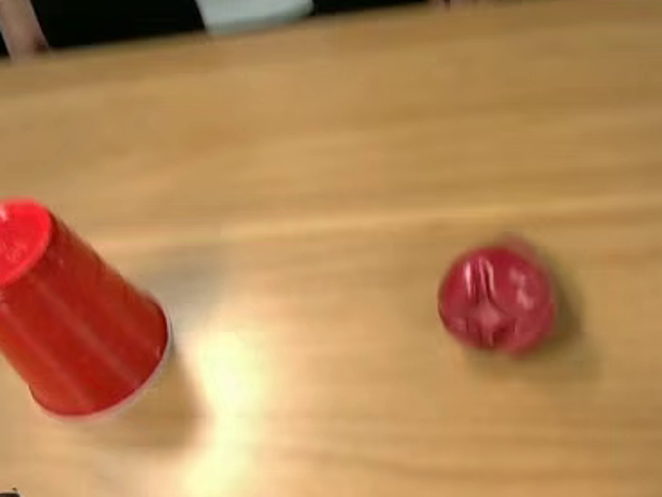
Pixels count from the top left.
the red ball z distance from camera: 364 mm
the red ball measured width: 61 mm
